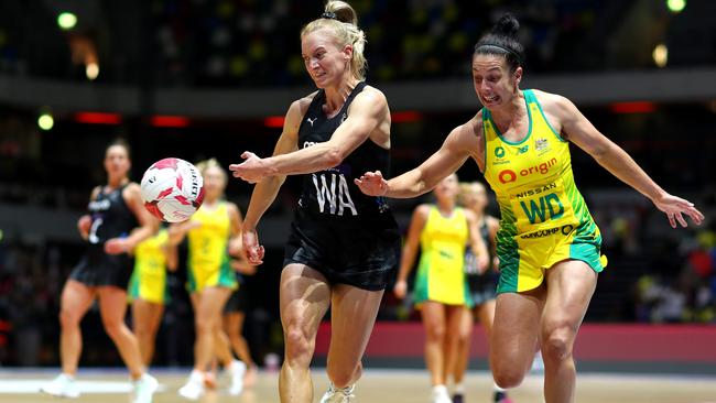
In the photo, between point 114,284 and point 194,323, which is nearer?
point 114,284

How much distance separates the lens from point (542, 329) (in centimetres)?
623

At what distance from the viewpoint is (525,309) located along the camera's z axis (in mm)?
6477

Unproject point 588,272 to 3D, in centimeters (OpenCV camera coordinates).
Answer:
(123, 38, 639)

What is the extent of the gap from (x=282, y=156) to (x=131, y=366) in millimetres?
5849

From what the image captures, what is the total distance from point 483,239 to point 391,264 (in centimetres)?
709

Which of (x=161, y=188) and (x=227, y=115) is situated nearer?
(x=161, y=188)

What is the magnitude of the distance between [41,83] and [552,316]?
83.1 ft

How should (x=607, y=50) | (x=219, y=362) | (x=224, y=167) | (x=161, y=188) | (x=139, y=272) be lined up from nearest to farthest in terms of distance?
(x=161, y=188)
(x=139, y=272)
(x=219, y=362)
(x=607, y=50)
(x=224, y=167)

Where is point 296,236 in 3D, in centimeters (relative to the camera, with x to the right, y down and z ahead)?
(-34, 19, 673)

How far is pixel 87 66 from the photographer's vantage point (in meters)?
30.4

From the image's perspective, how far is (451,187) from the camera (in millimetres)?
12867

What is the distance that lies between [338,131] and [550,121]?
1.15 meters

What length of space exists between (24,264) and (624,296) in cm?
1312

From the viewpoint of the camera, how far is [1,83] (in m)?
29.0

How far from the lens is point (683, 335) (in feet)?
69.9

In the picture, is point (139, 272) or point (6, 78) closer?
point (139, 272)

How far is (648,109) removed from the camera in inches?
1204

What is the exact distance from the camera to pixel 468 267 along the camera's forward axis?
44.6 ft

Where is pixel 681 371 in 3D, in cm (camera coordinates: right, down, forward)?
(567, 298, 2111)

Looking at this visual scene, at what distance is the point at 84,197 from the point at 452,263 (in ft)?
62.0

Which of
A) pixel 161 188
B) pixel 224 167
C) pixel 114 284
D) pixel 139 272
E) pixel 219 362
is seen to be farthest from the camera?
pixel 224 167

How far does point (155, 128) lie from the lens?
34.5 metres
